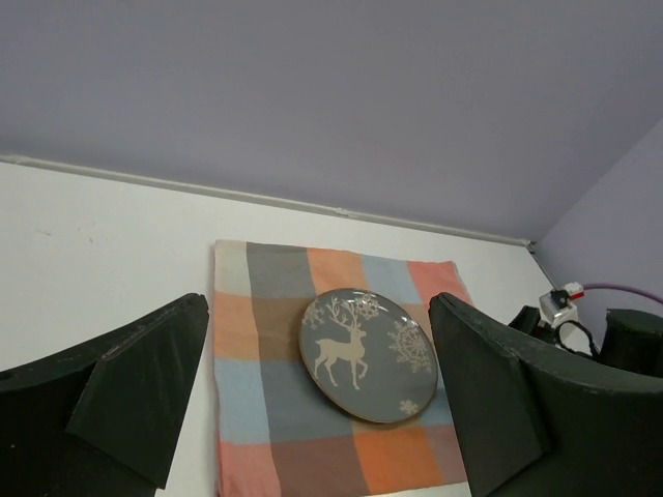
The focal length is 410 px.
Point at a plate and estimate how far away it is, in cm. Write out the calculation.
Pixel: (369, 356)
Endpoints: (314, 301), (422, 409)
Size in the image = sqrt((422 - 314)^2 + (409 - 301)^2) = 153 px
Physical size ≈ 20.9 cm
Depth = focal length * physical size / size in the image = 410 * 20.9 / 153 = 56.0 cm
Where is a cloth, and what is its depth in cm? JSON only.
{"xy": [288, 442], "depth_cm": 45.5}
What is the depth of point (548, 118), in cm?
75.6
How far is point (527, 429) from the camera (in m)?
0.078
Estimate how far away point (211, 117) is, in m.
0.635
